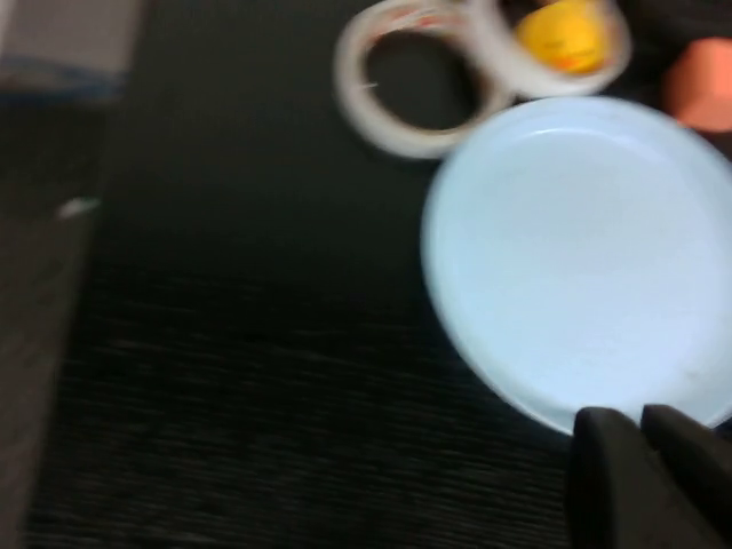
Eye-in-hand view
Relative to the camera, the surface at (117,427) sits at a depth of 332 millimetres.
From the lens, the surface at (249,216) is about 373 millimetres away.
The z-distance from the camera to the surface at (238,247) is 367 millimetres.
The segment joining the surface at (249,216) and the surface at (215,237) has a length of 22 millimetres.
